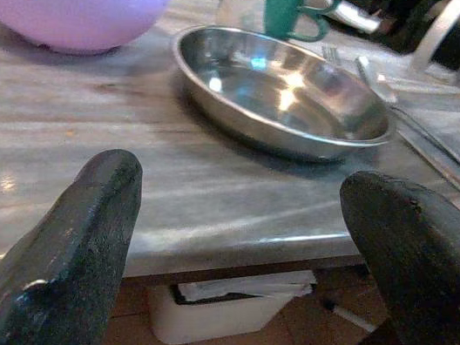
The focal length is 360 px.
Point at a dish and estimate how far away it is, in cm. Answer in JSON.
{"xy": [288, 92], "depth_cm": 26.8}
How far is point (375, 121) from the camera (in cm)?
24.9
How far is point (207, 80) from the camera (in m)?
0.25
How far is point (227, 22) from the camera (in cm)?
32.1
